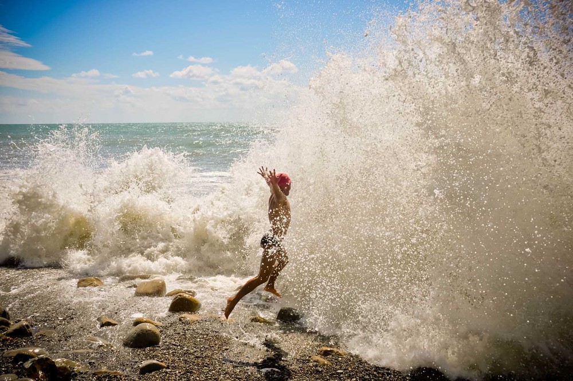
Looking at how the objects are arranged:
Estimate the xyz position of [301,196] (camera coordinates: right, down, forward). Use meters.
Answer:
(0.26, 0.11, 6.00)

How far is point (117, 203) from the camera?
24.9 feet

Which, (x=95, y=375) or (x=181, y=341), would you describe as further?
(x=181, y=341)

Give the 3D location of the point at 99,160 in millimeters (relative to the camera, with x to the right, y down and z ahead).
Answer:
(-11103, -1791, 19859)

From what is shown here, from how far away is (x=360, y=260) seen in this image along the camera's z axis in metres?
4.68

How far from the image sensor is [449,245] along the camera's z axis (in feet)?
12.8

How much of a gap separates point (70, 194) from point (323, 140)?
5.95 m

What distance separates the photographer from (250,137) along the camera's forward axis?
3572 centimetres

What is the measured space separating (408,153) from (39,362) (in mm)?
4774

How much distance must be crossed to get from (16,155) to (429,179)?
25.3m

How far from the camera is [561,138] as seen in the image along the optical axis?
154 inches

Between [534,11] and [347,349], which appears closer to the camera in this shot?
[347,349]

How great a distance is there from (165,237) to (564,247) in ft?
22.4

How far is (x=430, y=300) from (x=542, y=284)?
3.68 ft

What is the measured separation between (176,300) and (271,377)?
2.02 m

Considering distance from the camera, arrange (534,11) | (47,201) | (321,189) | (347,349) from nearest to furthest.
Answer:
1. (347,349)
2. (534,11)
3. (321,189)
4. (47,201)

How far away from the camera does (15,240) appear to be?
22.5ft

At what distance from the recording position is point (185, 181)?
35.3ft

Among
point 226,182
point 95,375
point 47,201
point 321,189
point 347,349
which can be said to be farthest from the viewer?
point 226,182

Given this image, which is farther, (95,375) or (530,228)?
(530,228)

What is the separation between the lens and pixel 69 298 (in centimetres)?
485

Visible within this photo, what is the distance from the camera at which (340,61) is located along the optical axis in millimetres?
6332

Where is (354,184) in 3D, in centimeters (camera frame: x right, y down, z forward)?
(108, -10, 530)
